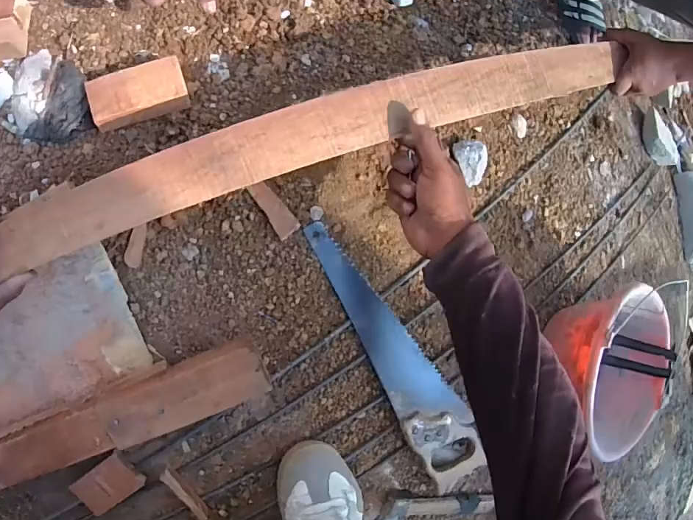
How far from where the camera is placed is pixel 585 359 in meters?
0.549

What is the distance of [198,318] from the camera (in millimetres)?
501

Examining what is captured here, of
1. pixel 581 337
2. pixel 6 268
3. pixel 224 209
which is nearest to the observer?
pixel 6 268

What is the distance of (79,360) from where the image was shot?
442 mm

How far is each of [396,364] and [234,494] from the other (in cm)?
26.5

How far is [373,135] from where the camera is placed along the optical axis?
1.407ft

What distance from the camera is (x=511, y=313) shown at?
36.8 cm

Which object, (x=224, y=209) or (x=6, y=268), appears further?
(x=224, y=209)

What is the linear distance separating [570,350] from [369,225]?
13.17 inches

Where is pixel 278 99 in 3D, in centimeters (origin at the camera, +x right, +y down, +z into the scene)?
(-7.5, -20.0, 53.9)

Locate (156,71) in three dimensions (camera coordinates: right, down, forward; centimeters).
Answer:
(-19.5, -21.5, 44.0)

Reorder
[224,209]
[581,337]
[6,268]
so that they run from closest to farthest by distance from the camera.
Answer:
[6,268], [224,209], [581,337]

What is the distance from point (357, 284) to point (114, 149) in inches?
13.17

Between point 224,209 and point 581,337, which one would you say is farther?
point 581,337

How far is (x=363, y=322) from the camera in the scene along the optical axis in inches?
22.11

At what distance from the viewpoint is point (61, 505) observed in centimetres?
43.5

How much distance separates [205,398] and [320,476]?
18.3 centimetres

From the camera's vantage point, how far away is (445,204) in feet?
1.357

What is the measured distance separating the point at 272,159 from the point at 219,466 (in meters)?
0.372

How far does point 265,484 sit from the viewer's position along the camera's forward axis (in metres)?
0.526

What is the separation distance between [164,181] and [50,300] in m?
0.207

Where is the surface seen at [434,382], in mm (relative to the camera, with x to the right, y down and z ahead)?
(124, 158, 590)
